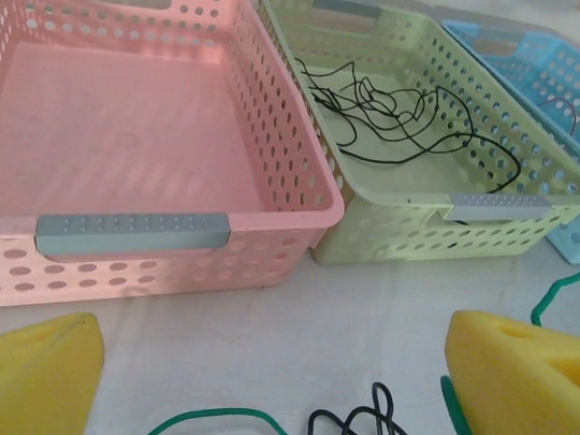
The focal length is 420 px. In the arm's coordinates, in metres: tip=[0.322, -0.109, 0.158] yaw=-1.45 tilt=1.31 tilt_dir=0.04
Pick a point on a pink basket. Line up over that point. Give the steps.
Pink basket: at (121, 147)
Going straight down, the gripper lands: below the picture
Error right in the picture ≈ -0.082 m
Error up in the picture ≈ 0.207 m
Picture right, in the arm's axes = (cos(yaw), sin(yaw)) = (cos(-1.45), sin(-1.45)) = (0.121, -0.993)
Picture up, in the arm's axes = (-sin(yaw), cos(yaw)) = (0.993, 0.121)
Move = error right * picture right + error up * picture up = -0.082 * (0.121, -0.993) + 0.207 * (0.993, 0.121) = (0.196, 0.106) m
Goal = tip + move = (0.322, -0.109) + (0.196, 0.106) = (0.518, -0.003) m
Length of the move = sqrt(0.196^2 + 0.106^2) = 0.223 m
Lined up to begin with (within 0.02 m)? 0.223 >= 0.02, so no
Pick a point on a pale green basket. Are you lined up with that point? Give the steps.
Pale green basket: at (428, 208)
Going straight down, the gripper lands: below the picture
Error right in the picture ≈ 0.111 m
Error up in the picture ≈ 0.125 m
Picture right, in the arm's axes = (cos(yaw), sin(yaw)) = (cos(-1.45), sin(-1.45)) = (0.121, -0.993)
Picture up, in the arm's axes = (-sin(yaw), cos(yaw)) = (0.993, 0.121)
Move = error right * picture right + error up * picture up = 0.111 * (0.121, -0.993) + 0.125 * (0.993, 0.121) = (0.138, -0.095) m
Goal = tip + move = (0.322, -0.109) + (0.138, -0.095) = (0.460, -0.204) m
Length of the move = sqrt(0.138^2 + (-0.095)^2) = 0.168 m
Lined up (within 0.02 m)? 0.168 >= 0.02, so no
